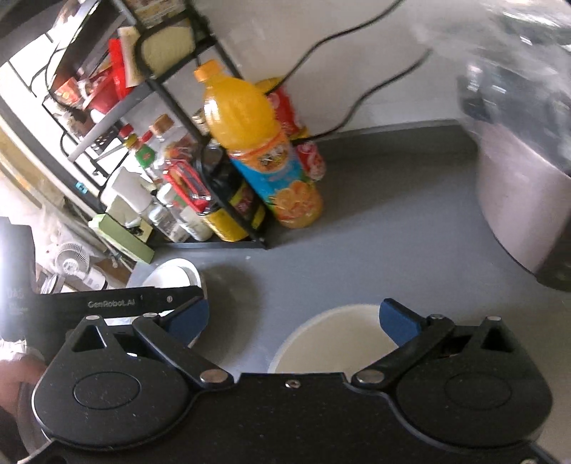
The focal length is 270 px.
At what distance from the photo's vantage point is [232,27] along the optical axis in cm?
32.5

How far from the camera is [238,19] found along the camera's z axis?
0.312m

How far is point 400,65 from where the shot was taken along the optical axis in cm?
32.6

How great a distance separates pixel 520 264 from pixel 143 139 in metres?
0.674

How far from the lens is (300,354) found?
0.234 m

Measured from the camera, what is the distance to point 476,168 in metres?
0.358

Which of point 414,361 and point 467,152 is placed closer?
point 414,361

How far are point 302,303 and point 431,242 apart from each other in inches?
8.05

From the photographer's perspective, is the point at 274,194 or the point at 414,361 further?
the point at 274,194

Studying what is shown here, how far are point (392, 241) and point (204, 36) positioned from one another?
436mm

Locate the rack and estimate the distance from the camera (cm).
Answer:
(228,243), 48.3 cm

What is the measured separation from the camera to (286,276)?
41.3 cm

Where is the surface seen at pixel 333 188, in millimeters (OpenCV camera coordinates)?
(72, -89, 476)

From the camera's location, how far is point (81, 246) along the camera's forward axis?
1154 mm

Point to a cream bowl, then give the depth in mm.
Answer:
(335, 339), 241 mm

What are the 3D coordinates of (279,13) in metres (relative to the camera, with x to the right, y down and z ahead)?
(-0.021, -0.341, 0.295)

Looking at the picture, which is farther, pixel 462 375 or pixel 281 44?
pixel 281 44

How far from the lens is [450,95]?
34.1cm

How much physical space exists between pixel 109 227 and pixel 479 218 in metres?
0.731
